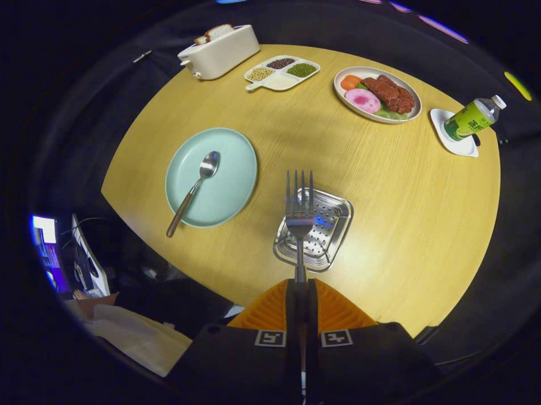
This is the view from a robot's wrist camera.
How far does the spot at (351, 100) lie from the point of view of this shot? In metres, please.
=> about 0.288 metres
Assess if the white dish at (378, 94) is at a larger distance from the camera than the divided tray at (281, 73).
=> no
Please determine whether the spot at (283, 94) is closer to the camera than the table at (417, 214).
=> no
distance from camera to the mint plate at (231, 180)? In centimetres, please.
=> about 33.0 centimetres
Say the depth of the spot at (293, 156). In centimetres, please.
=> about 31.5 centimetres
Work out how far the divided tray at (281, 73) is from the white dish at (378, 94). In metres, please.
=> about 0.228 metres
